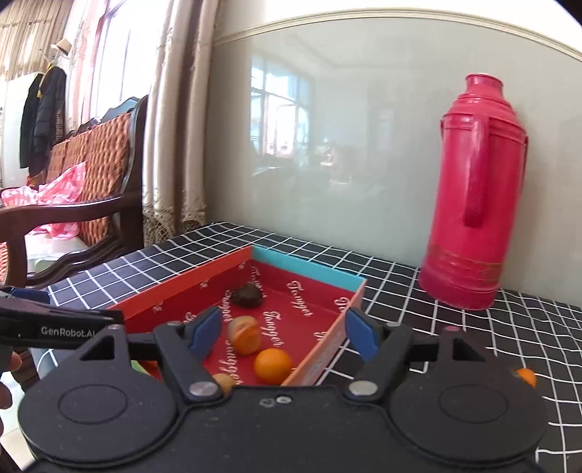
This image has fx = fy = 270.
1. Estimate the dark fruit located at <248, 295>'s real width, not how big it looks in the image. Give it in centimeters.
3.6
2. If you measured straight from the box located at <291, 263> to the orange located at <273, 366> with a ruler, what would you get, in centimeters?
16.2
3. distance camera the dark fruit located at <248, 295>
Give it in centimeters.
32.2
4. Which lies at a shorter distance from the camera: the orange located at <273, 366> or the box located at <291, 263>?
orange
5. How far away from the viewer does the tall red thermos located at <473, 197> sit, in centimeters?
27.4
